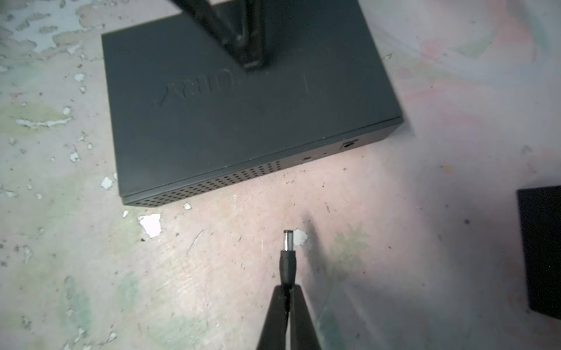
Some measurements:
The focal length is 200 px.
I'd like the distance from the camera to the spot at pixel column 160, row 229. 127 mm
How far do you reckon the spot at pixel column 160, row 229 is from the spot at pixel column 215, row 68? 101 mm
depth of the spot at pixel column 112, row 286 122 mm
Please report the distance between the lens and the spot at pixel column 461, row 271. 120 mm
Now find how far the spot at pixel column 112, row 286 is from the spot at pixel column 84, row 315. 22 mm
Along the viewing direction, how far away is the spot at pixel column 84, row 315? 120 mm
